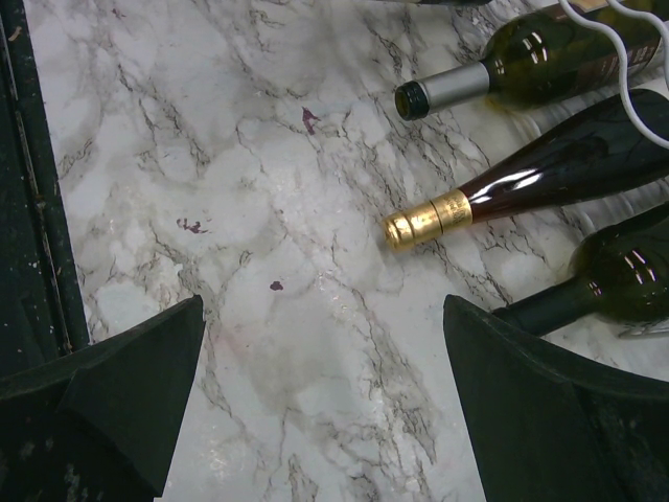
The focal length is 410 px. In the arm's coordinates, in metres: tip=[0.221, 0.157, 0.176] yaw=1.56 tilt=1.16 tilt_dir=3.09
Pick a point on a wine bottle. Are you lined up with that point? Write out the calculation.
Wine bottle: pixel (619, 282)
Where the gripper would land if lowered straight down: (310, 343)
Error right in the picture ≈ 0.202 m
Error up in the picture ≈ 0.033 m
Picture right, in the arm's axes = (cos(yaw), sin(yaw)) = (cos(1.56), sin(1.56)) = (0.011, 1.000)
Picture up, in the arm's axes = (-sin(yaw), cos(yaw)) = (-1.000, 0.011)
Move = error right × picture right + error up × picture up = 0.202 × (0.011, 1.000) + 0.033 × (-1.000, 0.011) = (-0.031, 0.202) m
Target = tip + move = (0.221, 0.157) + (-0.031, 0.202) = (0.190, 0.359) m
Distance to move = √((-0.031)² + 0.202²) = 0.204 m
Lined up (within 0.02 m)? 0.204 ≥ 0.02, so no
